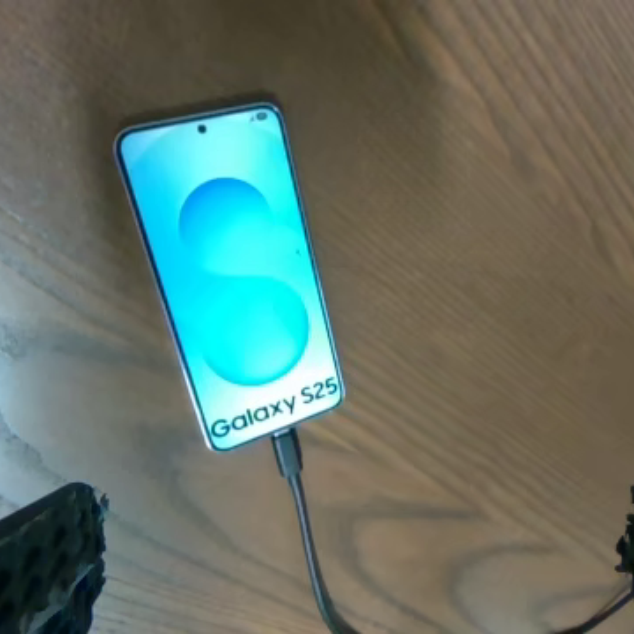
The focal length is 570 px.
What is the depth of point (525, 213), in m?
0.330
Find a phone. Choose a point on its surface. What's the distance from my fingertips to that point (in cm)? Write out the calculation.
Where the fingertips would meet: pixel (357, 520), depth ≈ 9.5 cm
Phone: pixel (206, 168), depth ≈ 23.5 cm
Forward = object depth - fingertip depth = 23.5 - 9.5 = 14.0 cm
Right of the fingertips ≈ -6.3 cm
Down from the fingertips ≈ -9.5 cm
Straight-line distance = √(forward² + right² + down²) = √(14.0² + (-6.3)² + (-9.5)²) = 18.1 cm
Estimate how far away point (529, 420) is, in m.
0.365
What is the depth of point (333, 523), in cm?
31.0
